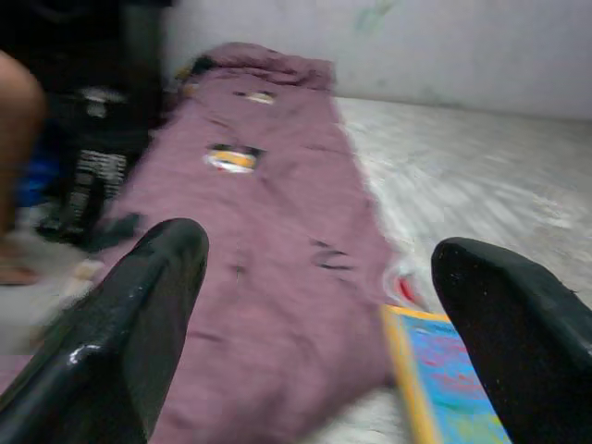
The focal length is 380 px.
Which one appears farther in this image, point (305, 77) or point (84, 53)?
point (305, 77)

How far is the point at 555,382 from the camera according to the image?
6.1 centimetres

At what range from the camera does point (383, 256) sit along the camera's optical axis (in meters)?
0.49

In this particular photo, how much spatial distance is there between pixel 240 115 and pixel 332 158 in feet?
1.01

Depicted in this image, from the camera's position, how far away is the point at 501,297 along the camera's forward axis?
74 mm

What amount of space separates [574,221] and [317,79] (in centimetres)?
86.4

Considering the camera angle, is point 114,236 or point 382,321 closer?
point 382,321

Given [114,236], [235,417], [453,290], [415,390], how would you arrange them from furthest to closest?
[114,236]
[415,390]
[235,417]
[453,290]

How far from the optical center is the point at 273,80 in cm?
126.2

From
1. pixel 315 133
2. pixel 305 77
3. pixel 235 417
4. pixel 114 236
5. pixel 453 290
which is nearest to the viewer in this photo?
pixel 453 290

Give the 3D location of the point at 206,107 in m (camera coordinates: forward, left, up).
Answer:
(0.959, 0.230, 0.291)

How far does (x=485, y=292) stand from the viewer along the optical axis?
0.08m

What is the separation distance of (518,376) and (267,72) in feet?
4.33

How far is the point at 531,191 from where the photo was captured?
81.2 centimetres

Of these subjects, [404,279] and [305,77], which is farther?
[305,77]

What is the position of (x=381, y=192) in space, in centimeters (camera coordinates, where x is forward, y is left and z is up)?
(71.0, -16.0, 5.4)

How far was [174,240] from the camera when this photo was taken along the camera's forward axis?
0.282 ft

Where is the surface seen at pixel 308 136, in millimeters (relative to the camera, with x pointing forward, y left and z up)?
(866, -27, 196)

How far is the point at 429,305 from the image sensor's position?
1.440 feet

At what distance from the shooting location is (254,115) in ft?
3.15

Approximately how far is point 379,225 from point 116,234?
1.225 ft

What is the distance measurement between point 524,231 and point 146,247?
2.336 feet

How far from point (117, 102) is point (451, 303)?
1126mm
